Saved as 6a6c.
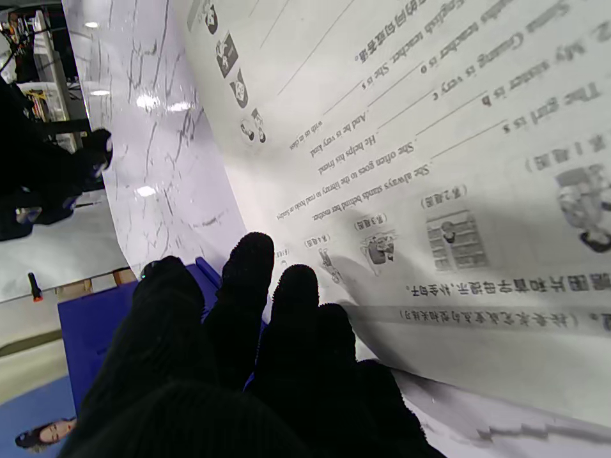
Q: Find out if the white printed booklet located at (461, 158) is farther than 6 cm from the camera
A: yes
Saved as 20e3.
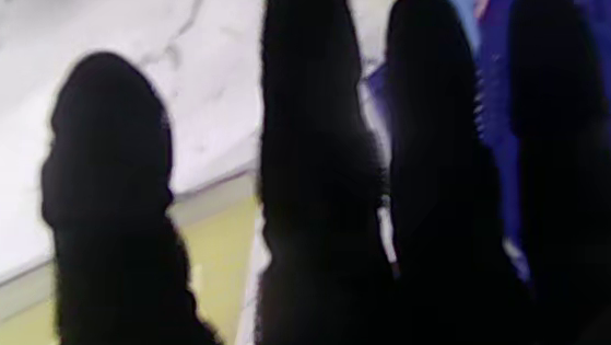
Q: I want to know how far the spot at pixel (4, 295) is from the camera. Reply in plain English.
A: It's 19.0 cm away.
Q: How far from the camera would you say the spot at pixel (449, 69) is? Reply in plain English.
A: About 9.5 cm from the camera.
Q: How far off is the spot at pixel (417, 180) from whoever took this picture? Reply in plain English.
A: Roughly 8.9 cm.
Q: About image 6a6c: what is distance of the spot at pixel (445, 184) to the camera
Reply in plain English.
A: Around 11.3 cm.
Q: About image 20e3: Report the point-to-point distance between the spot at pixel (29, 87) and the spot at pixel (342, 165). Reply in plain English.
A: Roughly 8.6 cm.
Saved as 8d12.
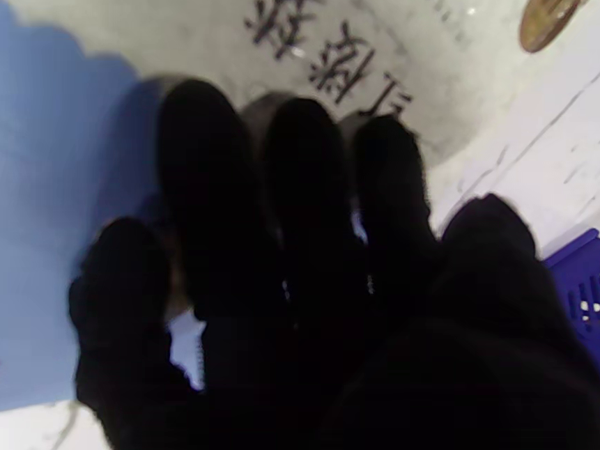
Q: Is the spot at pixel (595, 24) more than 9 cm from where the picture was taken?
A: yes
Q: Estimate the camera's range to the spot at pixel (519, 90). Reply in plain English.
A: I'd say 15.0 cm.
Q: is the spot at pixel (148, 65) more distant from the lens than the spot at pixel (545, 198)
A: no
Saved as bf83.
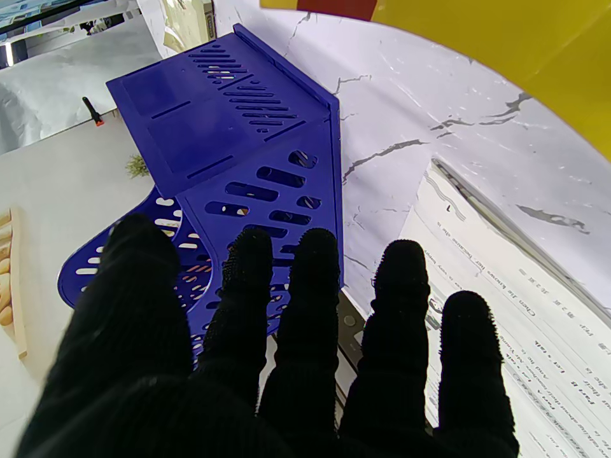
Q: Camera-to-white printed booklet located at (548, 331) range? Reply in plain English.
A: I'd estimate 16.0 cm.
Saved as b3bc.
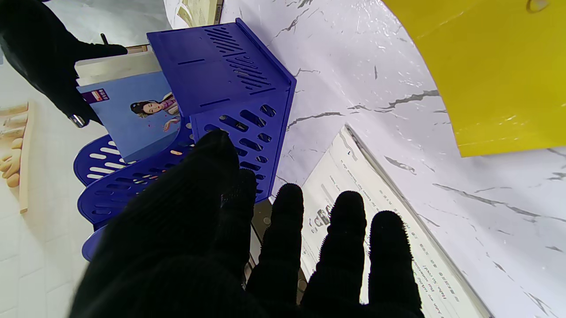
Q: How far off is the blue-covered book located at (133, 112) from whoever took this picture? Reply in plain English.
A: 31.4 cm from the camera.
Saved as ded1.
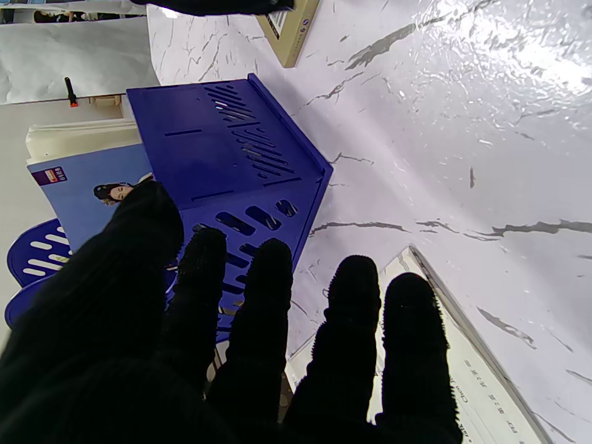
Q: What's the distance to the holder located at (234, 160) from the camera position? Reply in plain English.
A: About 25.6 cm from the camera.
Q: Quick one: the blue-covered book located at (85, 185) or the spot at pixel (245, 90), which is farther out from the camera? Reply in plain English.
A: Farther: the spot at pixel (245, 90)
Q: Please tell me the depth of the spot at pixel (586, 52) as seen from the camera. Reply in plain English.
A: Maybe 12.6 cm.
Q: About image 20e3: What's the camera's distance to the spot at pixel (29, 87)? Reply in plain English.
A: 14.1 cm, roughly.
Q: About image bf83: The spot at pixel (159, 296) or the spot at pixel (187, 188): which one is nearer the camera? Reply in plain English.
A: The spot at pixel (159, 296) is in front.
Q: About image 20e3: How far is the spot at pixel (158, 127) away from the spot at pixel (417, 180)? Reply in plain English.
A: It's about 4.4 cm.
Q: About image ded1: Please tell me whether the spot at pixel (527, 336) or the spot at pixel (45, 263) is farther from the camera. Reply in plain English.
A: The farther one is the spot at pixel (45, 263).
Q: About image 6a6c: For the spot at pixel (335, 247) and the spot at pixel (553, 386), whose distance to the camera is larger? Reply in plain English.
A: The spot at pixel (335, 247) is more distant.
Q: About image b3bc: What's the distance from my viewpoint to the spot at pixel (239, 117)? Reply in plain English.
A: 27.1 cm, roughly.
